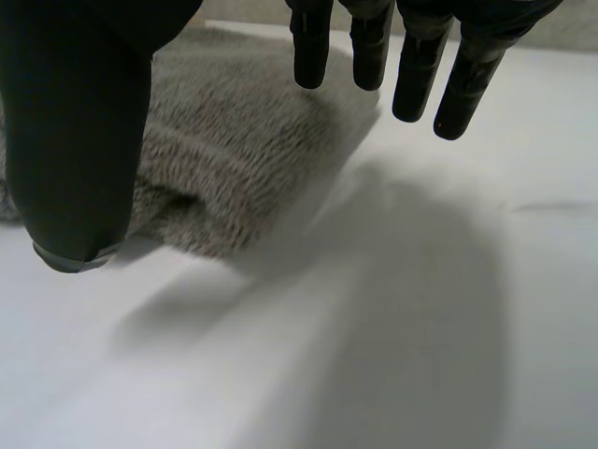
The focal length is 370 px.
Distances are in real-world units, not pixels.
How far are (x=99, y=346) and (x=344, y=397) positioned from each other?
7.7 cm

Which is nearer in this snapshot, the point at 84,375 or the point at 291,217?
the point at 84,375

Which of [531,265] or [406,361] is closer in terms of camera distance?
[406,361]

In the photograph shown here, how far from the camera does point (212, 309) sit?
12.7 cm

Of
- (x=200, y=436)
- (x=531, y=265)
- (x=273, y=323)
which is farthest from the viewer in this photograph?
(x=531, y=265)

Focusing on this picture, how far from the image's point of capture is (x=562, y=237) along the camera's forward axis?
160 mm

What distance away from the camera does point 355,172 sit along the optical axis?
0.687ft

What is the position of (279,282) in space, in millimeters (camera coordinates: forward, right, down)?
(137, -6, 23)

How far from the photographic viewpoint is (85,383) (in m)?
0.105

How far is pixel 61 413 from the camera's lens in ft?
0.322

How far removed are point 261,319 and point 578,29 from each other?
0.648 meters

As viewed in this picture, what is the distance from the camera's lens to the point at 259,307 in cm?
12.8

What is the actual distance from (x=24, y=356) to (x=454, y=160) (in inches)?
8.88

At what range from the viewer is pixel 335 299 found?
13.1 cm

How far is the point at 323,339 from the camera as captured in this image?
118 mm

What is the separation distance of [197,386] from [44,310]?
6.7 centimetres

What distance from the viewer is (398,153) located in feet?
0.756

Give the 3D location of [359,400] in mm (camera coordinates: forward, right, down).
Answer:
(102, 18, 50)

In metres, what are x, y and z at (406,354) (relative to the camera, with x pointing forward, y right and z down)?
(0.113, 0.034, 0.041)

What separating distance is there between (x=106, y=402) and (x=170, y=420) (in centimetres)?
1.9

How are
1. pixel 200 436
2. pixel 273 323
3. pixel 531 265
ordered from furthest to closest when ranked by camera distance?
pixel 531 265 > pixel 273 323 > pixel 200 436

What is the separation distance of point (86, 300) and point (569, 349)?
16.2 cm
